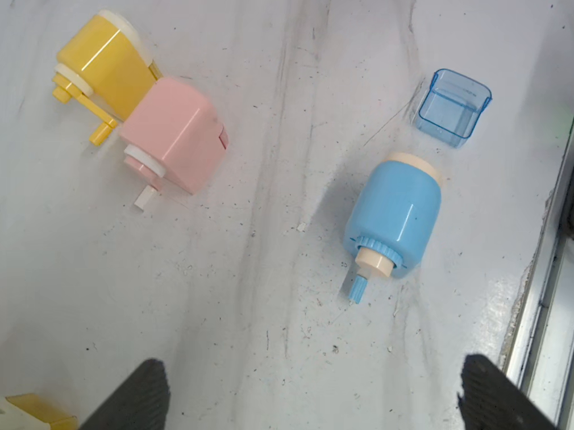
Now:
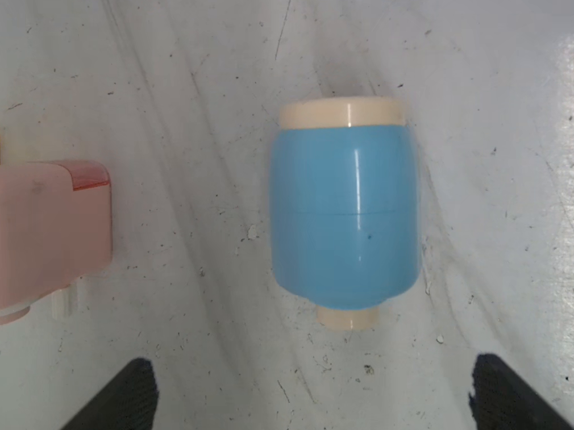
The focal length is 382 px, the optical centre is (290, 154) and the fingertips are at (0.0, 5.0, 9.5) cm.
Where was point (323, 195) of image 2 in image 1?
[396, 191]
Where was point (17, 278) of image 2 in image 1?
[178, 154]
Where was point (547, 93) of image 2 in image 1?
[495, 239]
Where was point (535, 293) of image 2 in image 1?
[455, 345]
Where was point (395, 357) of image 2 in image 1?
[356, 348]
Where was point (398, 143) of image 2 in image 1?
[436, 197]
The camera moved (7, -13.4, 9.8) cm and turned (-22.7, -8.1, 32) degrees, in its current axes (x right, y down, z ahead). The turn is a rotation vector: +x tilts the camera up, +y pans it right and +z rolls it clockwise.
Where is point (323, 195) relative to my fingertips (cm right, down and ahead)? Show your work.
Match in image 1: (396, 191)
Lens distortion: small
With the camera's turn undone = (396, 191) rotated by (22.7, 8.1, -32) degrees = (424, -47)
Parallax in y = -47 - 195 = -242 px
Pixels from centre = -47 - 154 = -201 px
Depth = (focal length * move down - pixels from centre * move ahead) / parallax = (382 * (-13.4) - (-201) * 9.8) / (-242) = (-5118.8 - (-1969.8)) / (-242) = -3149 / (-242) = 13.0 cm
Right of the camera = (x - centre x) * depth / focal length = (323 - 290) * 13.0 / 382 = 1.1 cm
Down from the camera = (y - centre y) * depth / focal length = (195 - 154) * 13.0 / 382 = 1.4 cm
From the fingertips = (right, down, depth) - fingertips = (1.1, 1.4, 13.0) - (0.0, 5.0, 9.5) = (1.1, -3.6, 3.5) cm
Between the fingers? no
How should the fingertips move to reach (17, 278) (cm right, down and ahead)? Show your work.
Match in image 1: (178, 154)
Lens distortion: small
With the camera's turn undone = (178, 154) rotated by (22.7, 8.1, -32) degrees = (204, 53)
Parallax in y = 53 - 278 = -225 px
Pixels from centre = 53 - 154 = -101 px
Depth = (focal length * move down - pixels from centre * move ahead) / parallax = (382 * (-13.4) - (-101) * 9.8) / (-225) = (-5118.8 - (-989.8)) / (-225) = -4129 / (-225) = 18.4 cm
Right of the camera ≈ -13.2 cm
Down from the camera ≈ 5.6 cm
From the fingertips = (right, down, depth) - fingertips = (-13.2, 5.6, 18.4) - (0.0, 5.0, 9.5) = (-13.2, 0.6, 8.9) cm
Between the fingers? no
